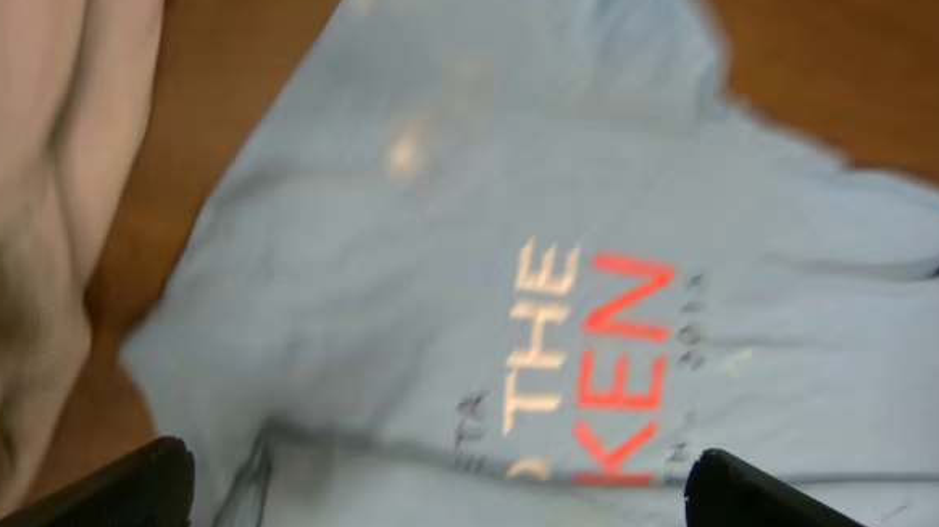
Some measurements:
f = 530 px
- the T-shirt at (x=536, y=278) forward distance from tips along the approach axis: 7 inches
- fingertip-to-T-shirt at (x=536, y=278) lateral offset: right by 2 inches
